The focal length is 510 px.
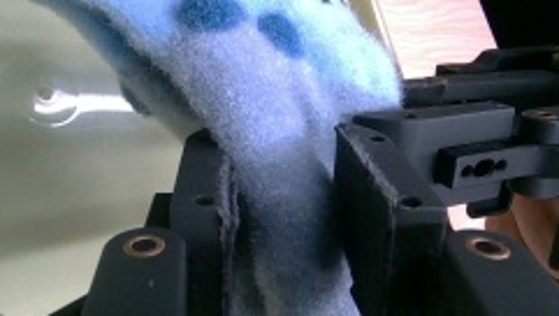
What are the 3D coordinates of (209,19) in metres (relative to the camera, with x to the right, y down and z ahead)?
(-0.012, -0.024, 0.085)

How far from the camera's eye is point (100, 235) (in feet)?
0.585

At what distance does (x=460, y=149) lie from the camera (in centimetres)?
12.2

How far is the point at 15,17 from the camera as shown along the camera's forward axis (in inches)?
6.77

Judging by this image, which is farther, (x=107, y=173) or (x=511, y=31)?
(x=511, y=31)

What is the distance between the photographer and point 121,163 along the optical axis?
19.2 cm

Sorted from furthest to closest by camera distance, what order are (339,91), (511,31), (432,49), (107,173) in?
(511,31), (432,49), (107,173), (339,91)

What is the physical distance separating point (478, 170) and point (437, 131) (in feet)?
0.051

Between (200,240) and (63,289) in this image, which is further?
(63,289)

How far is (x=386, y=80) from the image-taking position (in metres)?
0.119

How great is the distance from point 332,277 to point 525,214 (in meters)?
0.109

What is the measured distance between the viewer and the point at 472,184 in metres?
0.125

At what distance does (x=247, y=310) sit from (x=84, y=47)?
0.468 feet

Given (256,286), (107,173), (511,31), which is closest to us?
(256,286)

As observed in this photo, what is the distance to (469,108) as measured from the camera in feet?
0.418

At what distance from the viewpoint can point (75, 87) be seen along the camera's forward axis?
7.25 inches

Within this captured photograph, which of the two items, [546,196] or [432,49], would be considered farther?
[432,49]

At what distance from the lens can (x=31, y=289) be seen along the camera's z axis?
0.510ft

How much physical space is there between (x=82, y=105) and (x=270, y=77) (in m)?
0.120

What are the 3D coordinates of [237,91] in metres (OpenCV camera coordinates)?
(-0.007, -0.011, 0.084)

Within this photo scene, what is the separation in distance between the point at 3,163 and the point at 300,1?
113 millimetres

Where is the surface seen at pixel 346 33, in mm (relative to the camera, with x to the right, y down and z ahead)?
(14, -27, 109)

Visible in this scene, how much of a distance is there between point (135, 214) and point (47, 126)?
46 millimetres
